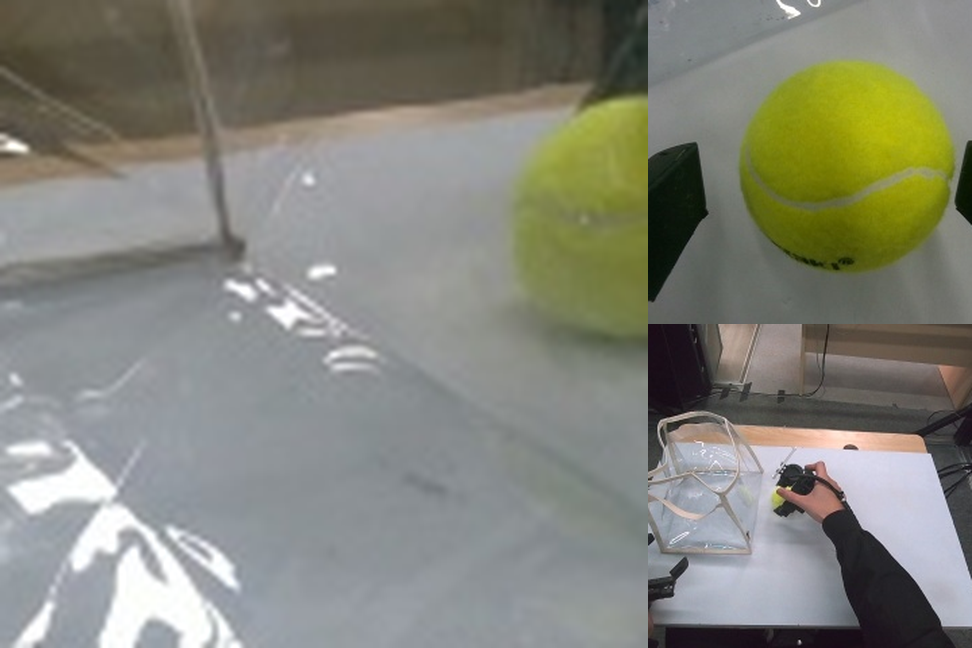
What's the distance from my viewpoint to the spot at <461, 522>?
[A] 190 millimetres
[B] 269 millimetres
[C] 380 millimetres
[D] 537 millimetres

[B]

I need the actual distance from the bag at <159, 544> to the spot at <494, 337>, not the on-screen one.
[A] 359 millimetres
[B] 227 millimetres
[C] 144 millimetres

[C]

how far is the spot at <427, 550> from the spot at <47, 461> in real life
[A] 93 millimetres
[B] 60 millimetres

[A]

